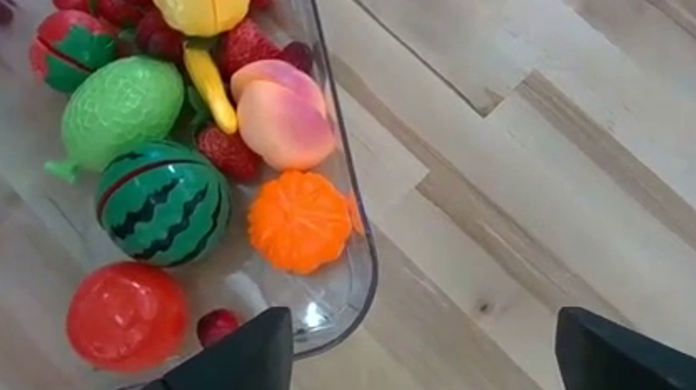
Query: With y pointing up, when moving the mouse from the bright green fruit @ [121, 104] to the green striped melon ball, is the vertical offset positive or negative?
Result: negative
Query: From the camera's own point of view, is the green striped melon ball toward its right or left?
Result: left
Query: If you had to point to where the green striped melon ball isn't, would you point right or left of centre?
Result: right
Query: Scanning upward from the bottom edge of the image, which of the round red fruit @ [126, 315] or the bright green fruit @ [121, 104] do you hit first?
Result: the round red fruit
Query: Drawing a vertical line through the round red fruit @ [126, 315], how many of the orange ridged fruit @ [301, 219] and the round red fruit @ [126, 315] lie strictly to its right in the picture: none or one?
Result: one
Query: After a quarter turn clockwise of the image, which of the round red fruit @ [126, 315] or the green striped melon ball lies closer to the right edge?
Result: the green striped melon ball
